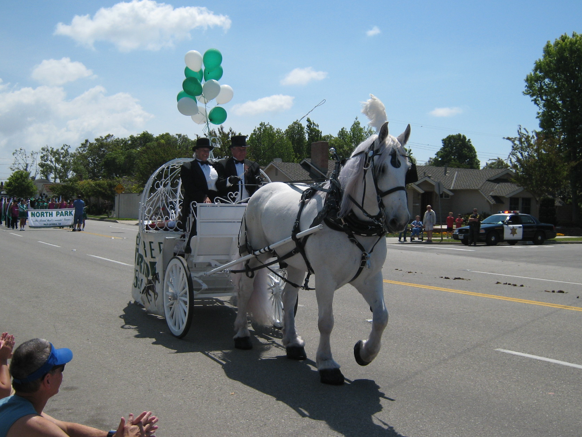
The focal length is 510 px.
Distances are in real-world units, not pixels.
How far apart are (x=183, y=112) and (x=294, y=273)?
418 centimetres

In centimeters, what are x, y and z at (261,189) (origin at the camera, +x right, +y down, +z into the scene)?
(-36, -36, 618)

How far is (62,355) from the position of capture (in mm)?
2470

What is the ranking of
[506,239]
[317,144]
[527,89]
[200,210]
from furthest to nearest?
1. [527,89]
2. [317,144]
3. [506,239]
4. [200,210]

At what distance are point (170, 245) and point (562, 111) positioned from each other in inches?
1769

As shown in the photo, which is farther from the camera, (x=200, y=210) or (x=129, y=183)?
(x=129, y=183)

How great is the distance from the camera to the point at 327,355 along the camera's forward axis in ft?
16.1

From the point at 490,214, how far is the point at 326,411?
4340 cm

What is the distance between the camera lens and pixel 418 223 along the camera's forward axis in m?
28.6

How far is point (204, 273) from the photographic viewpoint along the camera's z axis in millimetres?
6590

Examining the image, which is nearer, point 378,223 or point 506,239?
point 378,223

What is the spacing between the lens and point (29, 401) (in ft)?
7.77

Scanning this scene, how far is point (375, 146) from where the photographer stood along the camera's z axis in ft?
14.7

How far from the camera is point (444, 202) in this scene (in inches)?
1839

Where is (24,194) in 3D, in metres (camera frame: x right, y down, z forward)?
(-38.48, -3.38, 71.65)

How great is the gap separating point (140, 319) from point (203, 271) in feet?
4.71

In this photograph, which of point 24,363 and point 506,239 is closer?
point 24,363

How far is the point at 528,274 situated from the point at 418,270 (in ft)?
9.49

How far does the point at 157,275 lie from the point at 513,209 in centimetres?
4413

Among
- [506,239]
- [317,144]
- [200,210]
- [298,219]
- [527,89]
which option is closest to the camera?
[298,219]

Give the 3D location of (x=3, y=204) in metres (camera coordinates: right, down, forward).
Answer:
(-20.48, -0.99, 35.30)

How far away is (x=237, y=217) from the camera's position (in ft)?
22.5

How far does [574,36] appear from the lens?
1678 inches
